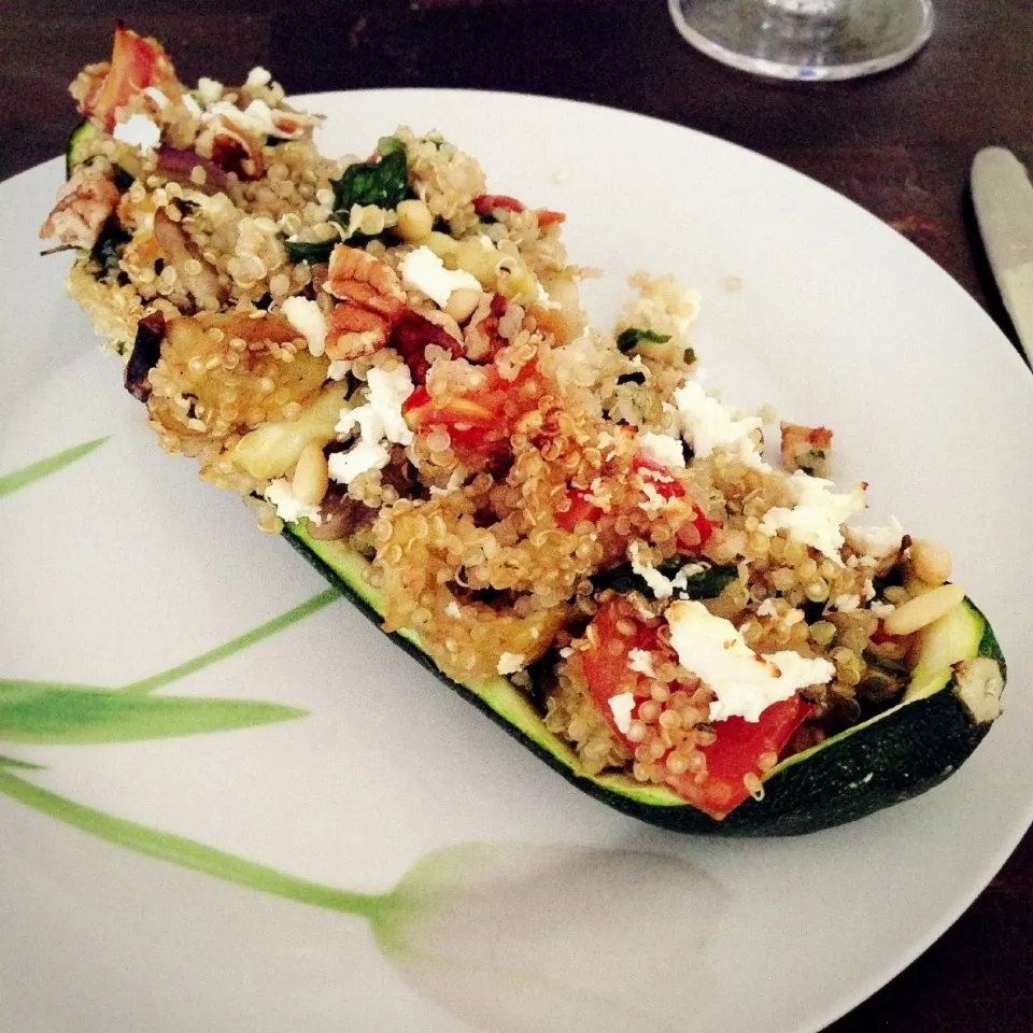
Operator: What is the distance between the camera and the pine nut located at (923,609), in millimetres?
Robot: 253 mm
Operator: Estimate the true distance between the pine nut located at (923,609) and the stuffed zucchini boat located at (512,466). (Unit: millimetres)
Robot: 72 mm
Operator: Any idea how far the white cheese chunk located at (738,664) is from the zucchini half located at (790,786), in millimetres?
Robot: 21 mm
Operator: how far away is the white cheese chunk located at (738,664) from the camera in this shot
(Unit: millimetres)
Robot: 243 mm
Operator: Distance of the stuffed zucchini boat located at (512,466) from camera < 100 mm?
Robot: No
